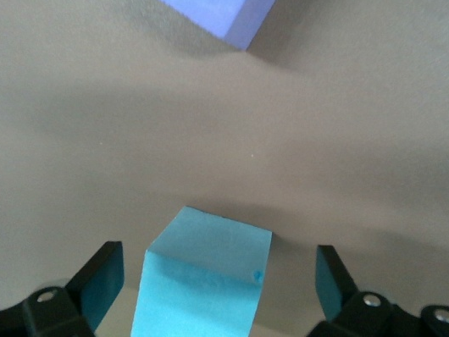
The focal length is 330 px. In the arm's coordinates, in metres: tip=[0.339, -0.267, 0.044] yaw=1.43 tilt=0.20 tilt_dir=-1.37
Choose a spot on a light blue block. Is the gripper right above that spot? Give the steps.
Light blue block: at (205, 265)
Where the gripper would land: (226, 248)
Error right in the picture ≈ -0.008 m
Error up in the picture ≈ -0.003 m
Picture right, in the arm's axes = (cos(yaw), sin(yaw)) = (cos(1.43), sin(1.43)) = (0.140, 0.990)
Picture up, in the arm's axes = (-sin(yaw), cos(yaw)) = (-0.990, 0.140)
Move = error right * picture right + error up * picture up = -0.008 * (0.140, 0.990) + (-0.003) * (-0.990, 0.140) = (0.002, -0.008) m
New position = tip + move = (0.339, -0.267) + (0.002, -0.008) = (0.341, -0.275) m
Distance to move = sqrt(0.002^2 + (-0.008)^2) = 0.008 m
Lined up (within 0.02 m)? 0.008 < 0.02, so yes
